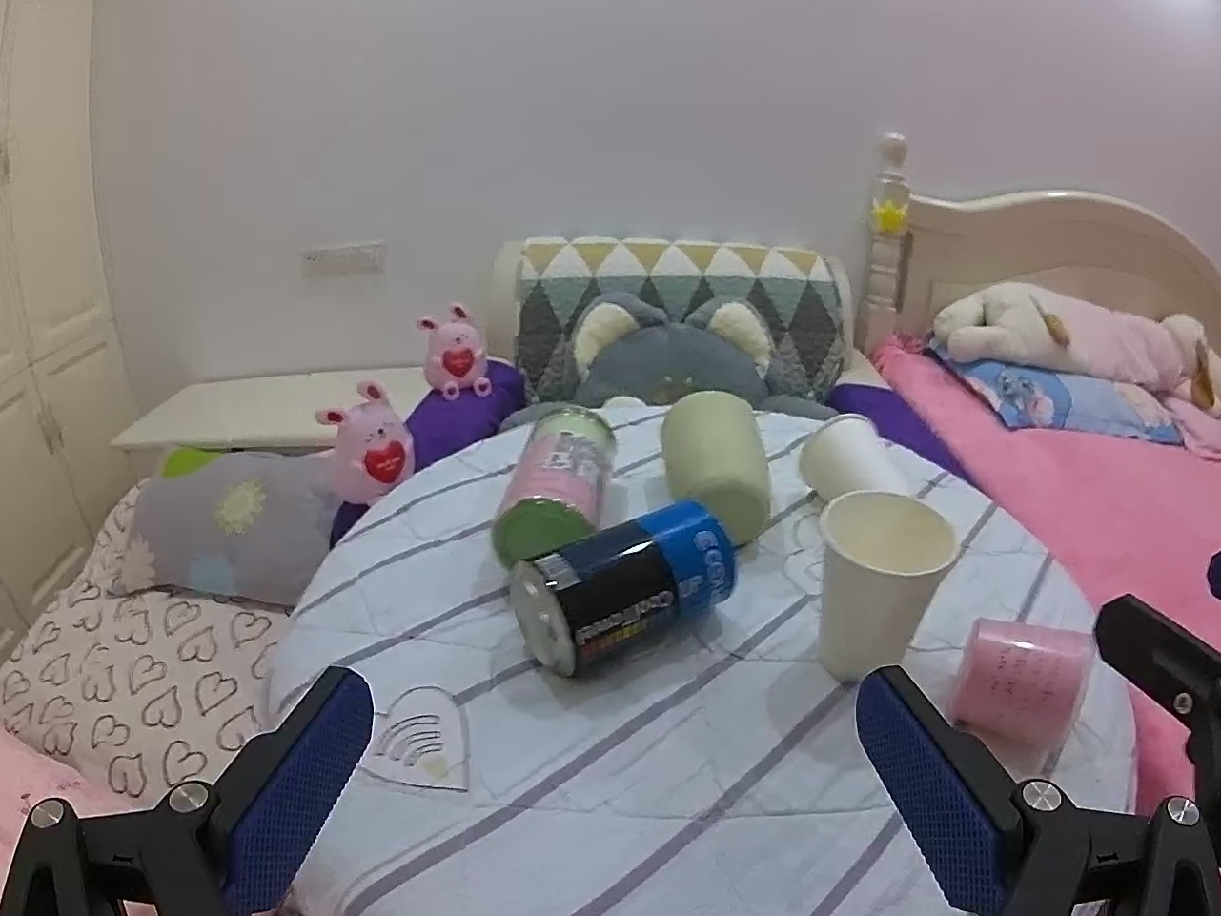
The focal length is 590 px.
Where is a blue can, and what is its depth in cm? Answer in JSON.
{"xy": [610, 591], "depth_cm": 28.2}
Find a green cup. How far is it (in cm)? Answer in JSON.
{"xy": [710, 437], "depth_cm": 40.2}
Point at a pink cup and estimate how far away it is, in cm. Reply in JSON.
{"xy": [1023, 677], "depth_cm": 22.3}
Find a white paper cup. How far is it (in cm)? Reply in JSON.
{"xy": [890, 548], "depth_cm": 29.4}
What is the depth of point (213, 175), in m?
1.12
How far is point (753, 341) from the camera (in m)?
1.03
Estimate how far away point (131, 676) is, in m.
0.74
